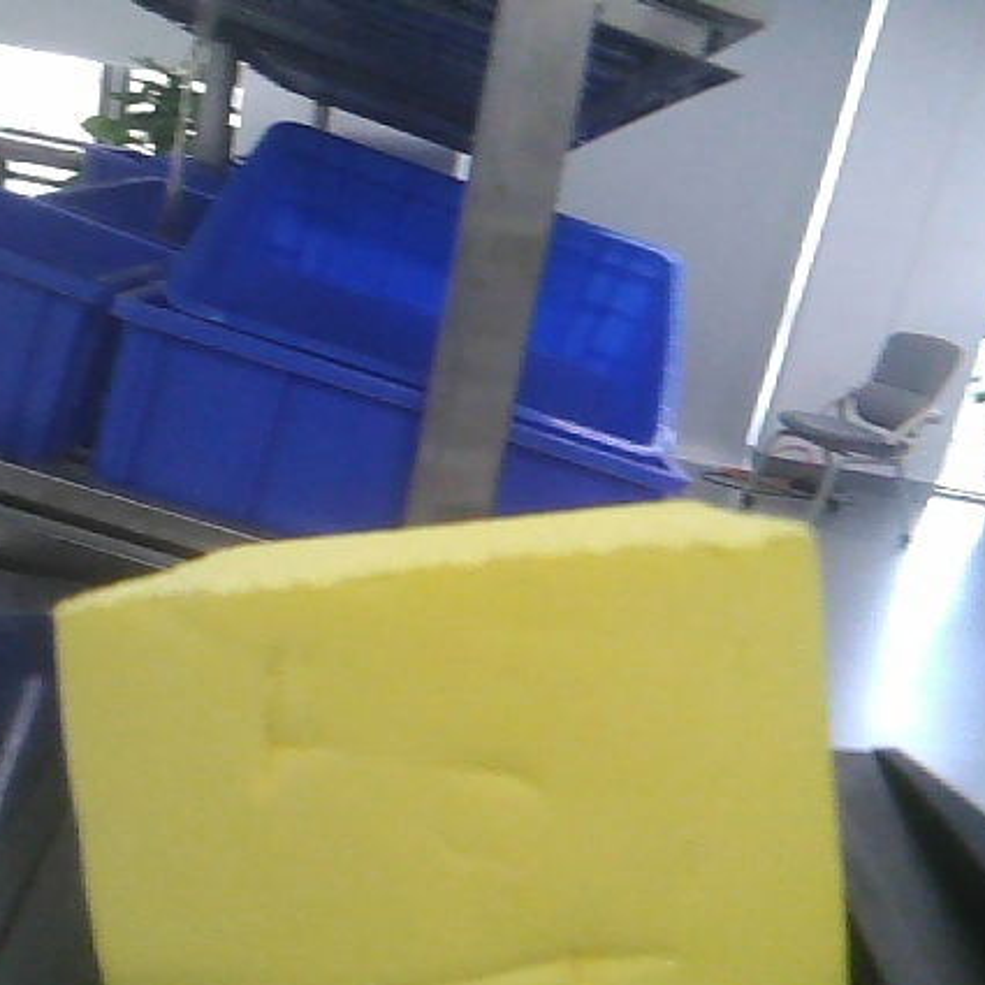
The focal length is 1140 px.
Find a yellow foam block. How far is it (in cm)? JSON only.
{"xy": [453, 810], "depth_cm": 7.5}
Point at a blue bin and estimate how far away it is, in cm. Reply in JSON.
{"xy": [237, 427], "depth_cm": 86.1}
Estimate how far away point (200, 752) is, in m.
0.074
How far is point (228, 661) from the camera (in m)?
0.073
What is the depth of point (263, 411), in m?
0.856
